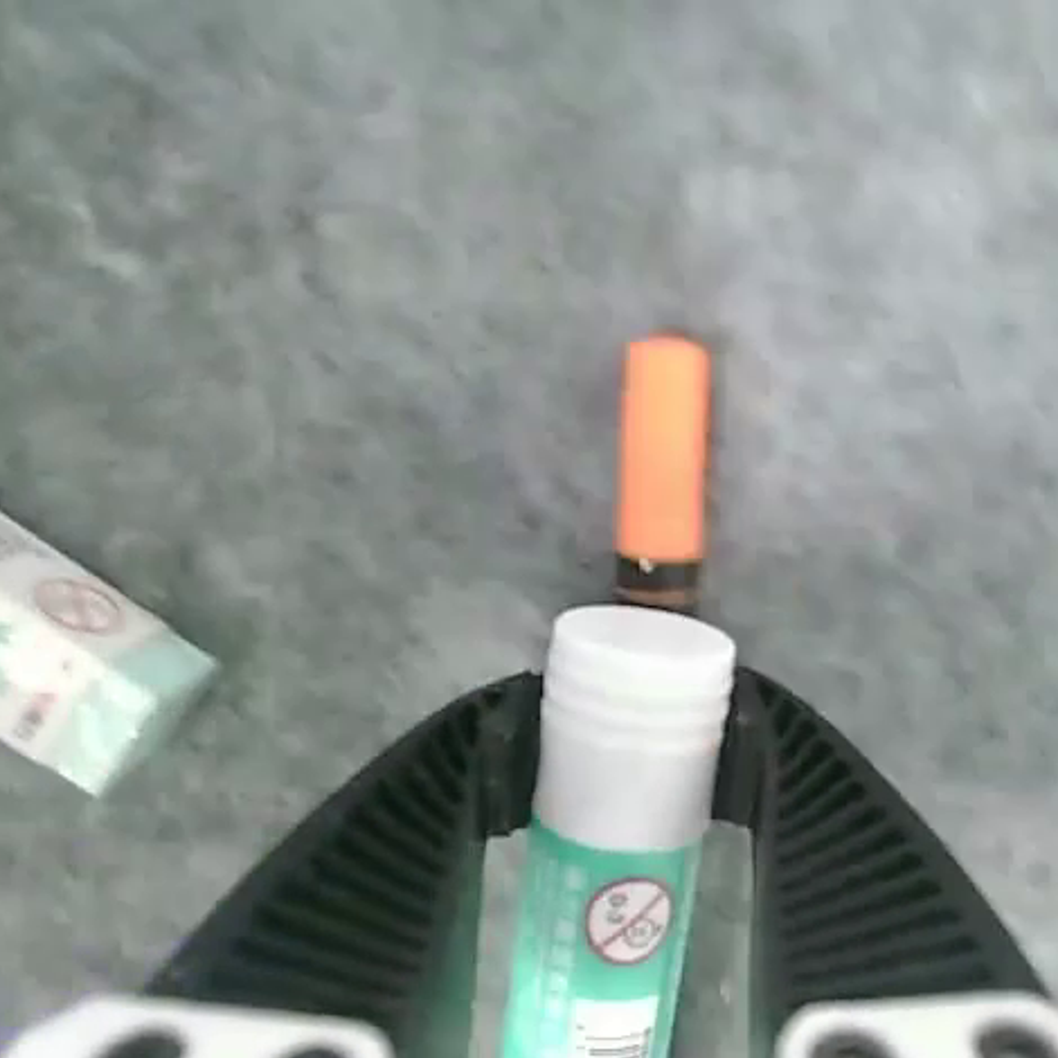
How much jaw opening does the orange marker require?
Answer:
0.011 m
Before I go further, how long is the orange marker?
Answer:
0.034 m
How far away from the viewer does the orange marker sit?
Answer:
0.123 m
